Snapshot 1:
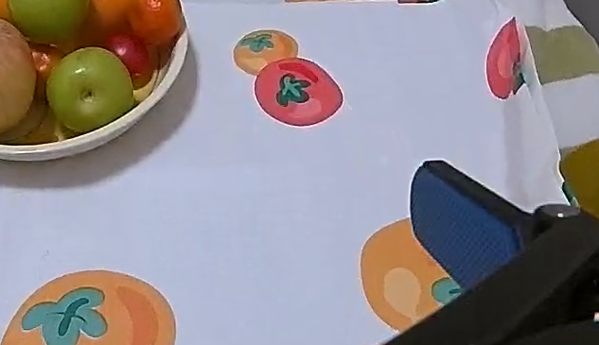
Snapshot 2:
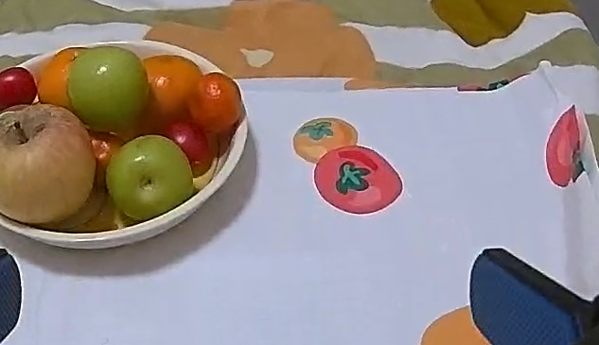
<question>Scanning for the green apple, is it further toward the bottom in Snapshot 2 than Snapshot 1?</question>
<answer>yes</answer>
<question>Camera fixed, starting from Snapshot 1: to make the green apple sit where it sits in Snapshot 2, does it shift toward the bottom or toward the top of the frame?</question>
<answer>toward the bottom</answer>
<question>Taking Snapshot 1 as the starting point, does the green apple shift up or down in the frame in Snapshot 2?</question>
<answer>down</answer>
